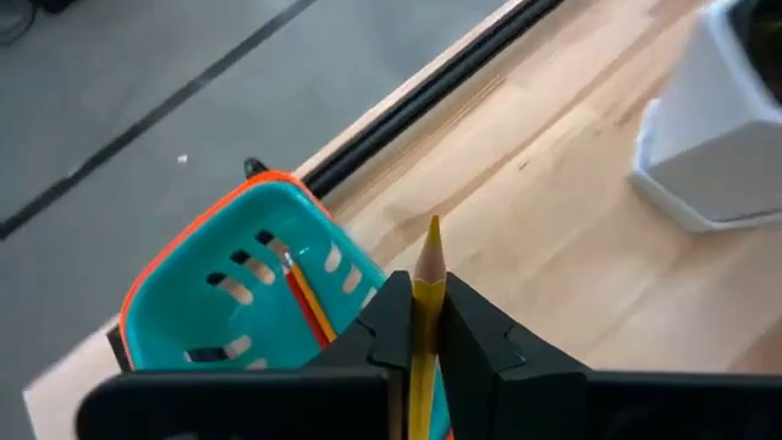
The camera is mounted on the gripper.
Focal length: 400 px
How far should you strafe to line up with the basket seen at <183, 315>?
Left 178 millimeters.

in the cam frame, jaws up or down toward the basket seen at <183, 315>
Down.

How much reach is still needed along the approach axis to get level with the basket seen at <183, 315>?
173 millimeters.

